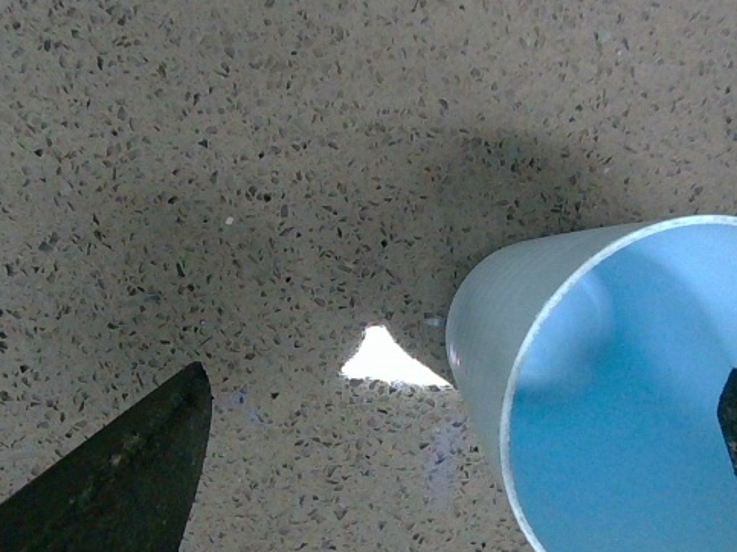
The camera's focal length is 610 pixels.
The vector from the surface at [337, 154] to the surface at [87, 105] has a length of 0.067 m.
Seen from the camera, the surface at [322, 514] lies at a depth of 0.184 m.
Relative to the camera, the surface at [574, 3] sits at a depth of 0.180 m.
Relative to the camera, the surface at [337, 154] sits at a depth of 0.174 m.
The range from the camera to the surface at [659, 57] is 0.186 m.
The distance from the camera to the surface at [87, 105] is 0.164 m.
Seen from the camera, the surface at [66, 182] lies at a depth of 0.166 m.
